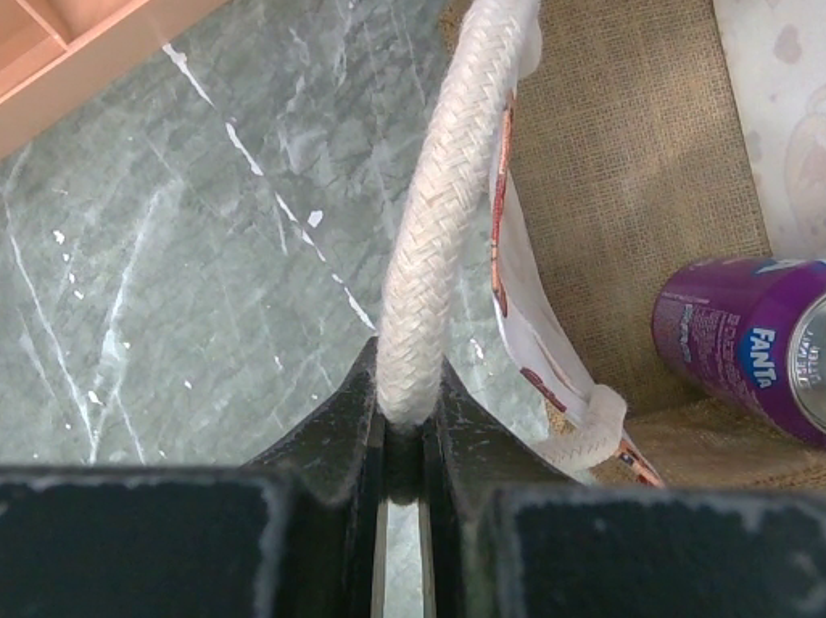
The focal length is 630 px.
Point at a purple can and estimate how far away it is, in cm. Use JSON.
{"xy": [796, 367], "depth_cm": 20.1}
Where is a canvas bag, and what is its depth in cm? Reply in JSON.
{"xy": [625, 158], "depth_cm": 30.5}
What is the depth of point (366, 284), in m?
0.313
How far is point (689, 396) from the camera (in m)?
0.311
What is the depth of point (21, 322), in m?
0.314
